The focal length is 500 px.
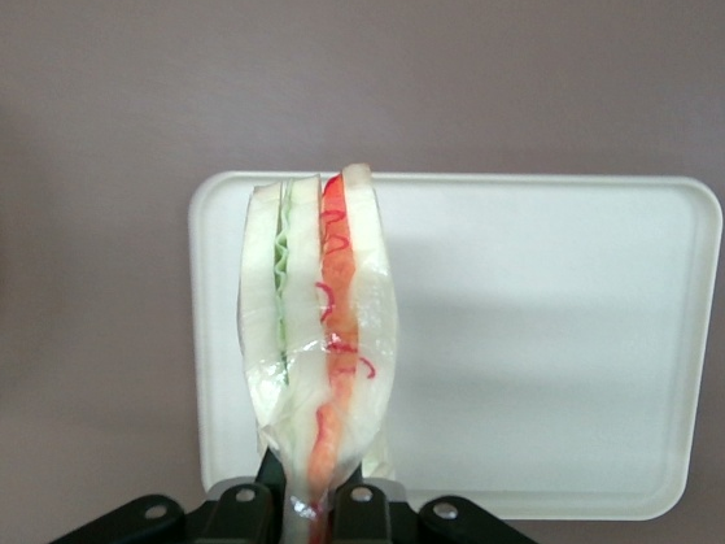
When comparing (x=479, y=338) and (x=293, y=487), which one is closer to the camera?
(x=293, y=487)

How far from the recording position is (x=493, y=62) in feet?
1.175

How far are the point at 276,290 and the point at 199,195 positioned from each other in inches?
9.64

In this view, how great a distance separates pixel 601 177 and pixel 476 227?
96 millimetres

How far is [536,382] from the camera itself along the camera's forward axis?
1.265 ft

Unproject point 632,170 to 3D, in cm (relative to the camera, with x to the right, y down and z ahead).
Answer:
(19.5, -7.3, 36.8)

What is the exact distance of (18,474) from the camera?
15.55 inches

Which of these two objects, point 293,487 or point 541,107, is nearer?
point 293,487

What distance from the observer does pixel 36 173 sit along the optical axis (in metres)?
0.365

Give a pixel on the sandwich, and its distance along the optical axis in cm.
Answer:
(319, 326), 14.1 cm

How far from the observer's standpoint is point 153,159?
36.5 centimetres

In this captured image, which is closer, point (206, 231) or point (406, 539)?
point (406, 539)

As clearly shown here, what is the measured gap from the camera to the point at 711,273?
14.78 inches

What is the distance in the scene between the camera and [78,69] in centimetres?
35.6

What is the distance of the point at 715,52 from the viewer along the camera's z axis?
1.175ft

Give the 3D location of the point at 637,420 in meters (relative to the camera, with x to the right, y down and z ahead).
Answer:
(0.216, 0.116, 0.390)

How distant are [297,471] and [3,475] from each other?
0.402 metres

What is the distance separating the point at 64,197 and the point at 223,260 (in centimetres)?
12.5
